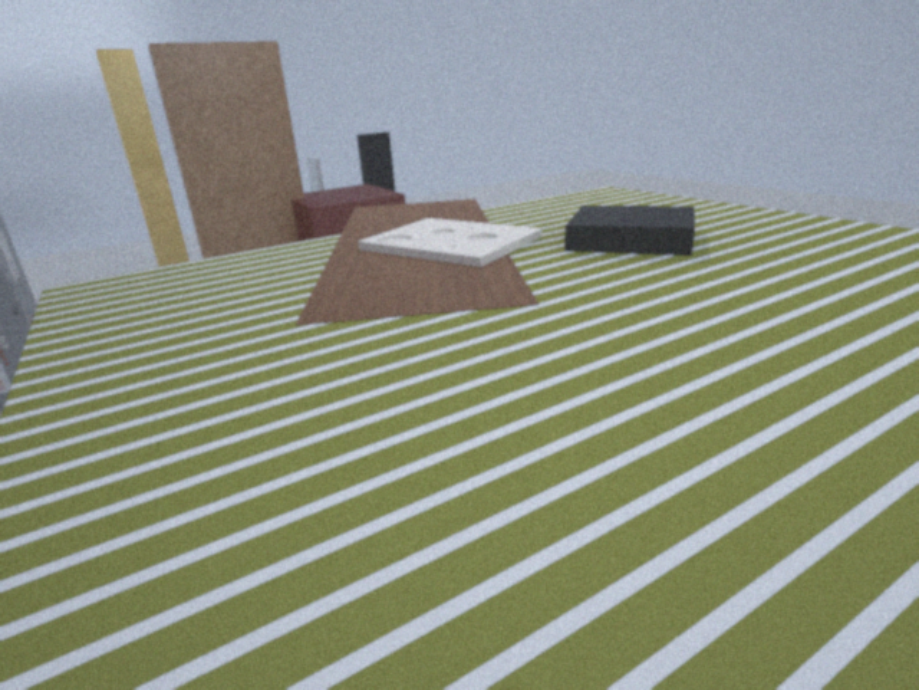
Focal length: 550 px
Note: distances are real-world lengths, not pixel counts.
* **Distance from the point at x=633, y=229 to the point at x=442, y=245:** 22 cm
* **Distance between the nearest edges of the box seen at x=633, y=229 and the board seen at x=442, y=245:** 4 cm
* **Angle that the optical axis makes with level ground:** 24°
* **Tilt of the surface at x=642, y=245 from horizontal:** 90°
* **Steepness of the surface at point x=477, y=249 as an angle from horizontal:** 1°
